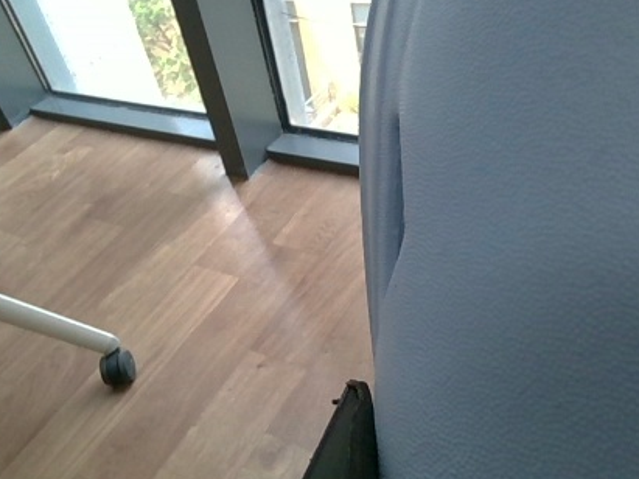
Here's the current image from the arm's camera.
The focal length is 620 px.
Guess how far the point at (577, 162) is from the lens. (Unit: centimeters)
roughly 6.7 centimeters

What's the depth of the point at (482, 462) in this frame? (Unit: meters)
roughly 0.066 meters

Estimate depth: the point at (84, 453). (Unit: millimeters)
roughly 956 millimeters

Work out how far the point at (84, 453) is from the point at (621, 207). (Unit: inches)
roughly 40.8 inches

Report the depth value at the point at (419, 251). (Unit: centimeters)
roughly 8.1 centimeters

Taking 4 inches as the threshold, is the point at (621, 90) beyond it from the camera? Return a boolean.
false

